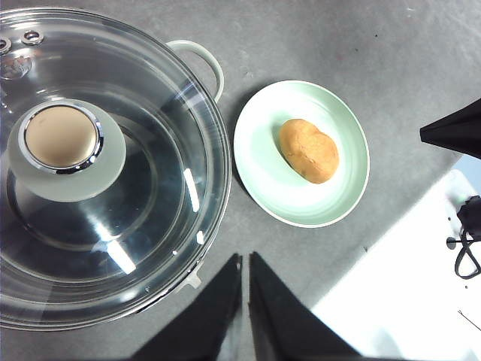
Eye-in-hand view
**Question:** To grasp the potato, what opening width is needed? Round it.
**Answer:** roughly 6 cm

**Question:** Please estimate the real-world length of the potato, taking its longest visible dimension. Round it.
**Answer:** roughly 9 cm

**Question:** Say the depth of the green plate. Round it.
**Answer:** roughly 47 cm

